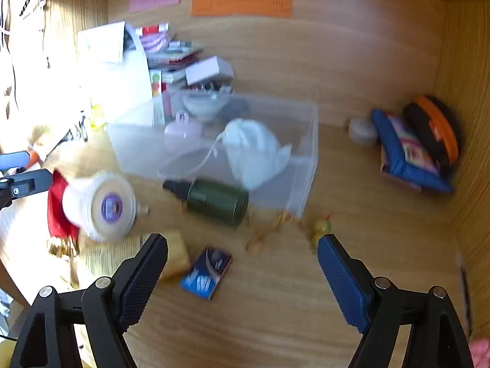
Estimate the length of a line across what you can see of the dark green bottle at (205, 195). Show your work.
Physical size ≈ 3.6 cm
Endpoints: (199, 215), (210, 180)
Size in pixels = √((210 - 199)² + (215 - 180)²) = 37 px
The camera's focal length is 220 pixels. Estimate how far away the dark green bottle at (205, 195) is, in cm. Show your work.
Distance from the camera = focal length · physical size / size in pixels = 220 · 3.6 / 37 = 21.4 cm
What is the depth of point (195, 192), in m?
0.209
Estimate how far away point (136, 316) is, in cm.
6.4
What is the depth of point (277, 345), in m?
0.128
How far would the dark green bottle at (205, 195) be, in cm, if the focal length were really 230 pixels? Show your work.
Distance from the camera = focal length · physical size / size in pixels = 230 · 3.6 / 37 = 22.4 cm
